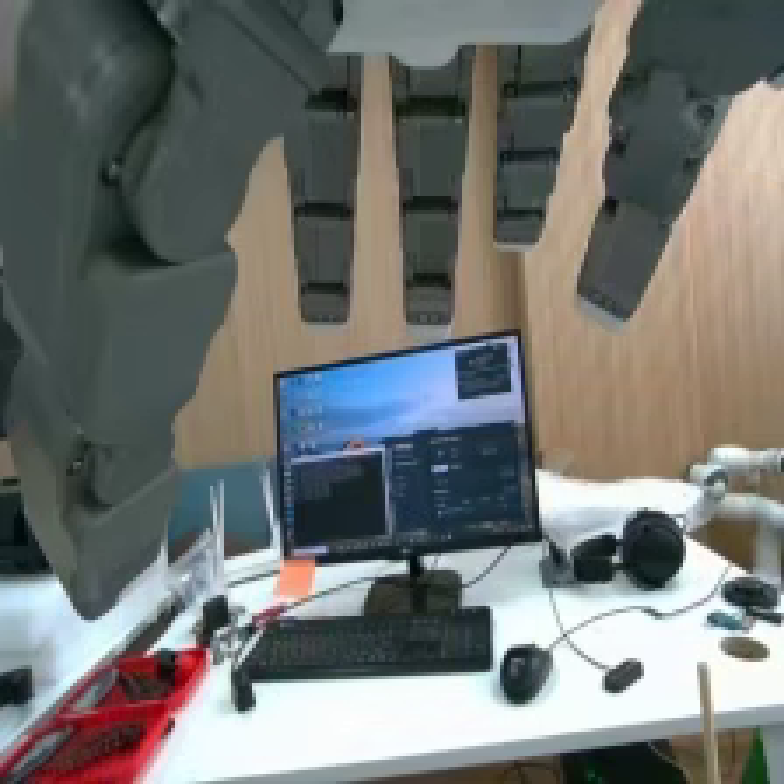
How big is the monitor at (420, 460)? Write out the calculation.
Physical span ≈ 52.3 cm
Edges: (283, 476), (530, 448)
Span in the image = √((530 - 283)² + (476 - 448)²) = 249 px
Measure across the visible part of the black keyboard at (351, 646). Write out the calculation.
Physical span ≈ 43.3 cm
Edges: (249, 653), (490, 638)
Span in the image = √((490 - 249)² + (653 - 638)²) = 241 px
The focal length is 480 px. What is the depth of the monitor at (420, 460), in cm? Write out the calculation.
Distance = focal length × physical span / span in the image = 480 × 52.3 / 249 = 100.8 cm
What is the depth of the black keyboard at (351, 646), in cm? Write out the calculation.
Distance = focal length × physical span / span in the image = 480 × 43.3 / 241 = 86.2 cm
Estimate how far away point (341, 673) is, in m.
0.788
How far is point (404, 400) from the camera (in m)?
1.011
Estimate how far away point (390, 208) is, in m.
2.634
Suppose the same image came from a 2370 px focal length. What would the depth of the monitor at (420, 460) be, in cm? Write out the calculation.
Distance = focal length × physical span / span in the image = 2370 × 52.3 / 249 = 497.8 cm
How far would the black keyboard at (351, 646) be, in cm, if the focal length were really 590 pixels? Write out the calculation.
Distance = focal length × physical span / span in the image = 590 × 43.3 / 241 = 106.0 cm
